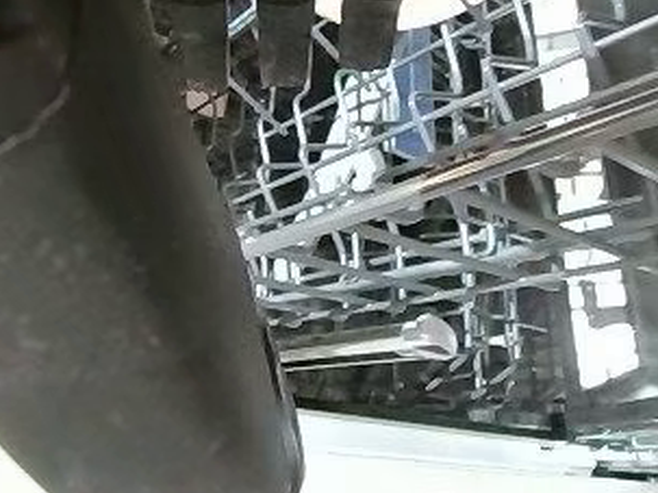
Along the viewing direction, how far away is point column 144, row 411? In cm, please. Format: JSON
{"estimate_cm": 6.4}
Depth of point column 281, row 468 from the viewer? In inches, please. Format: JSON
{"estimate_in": 3.4}
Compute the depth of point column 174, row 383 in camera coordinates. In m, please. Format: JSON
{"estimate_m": 0.064}
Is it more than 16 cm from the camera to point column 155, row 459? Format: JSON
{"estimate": false}
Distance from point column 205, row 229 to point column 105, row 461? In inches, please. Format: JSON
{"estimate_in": 1.1}
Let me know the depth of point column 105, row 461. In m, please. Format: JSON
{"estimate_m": 0.068}
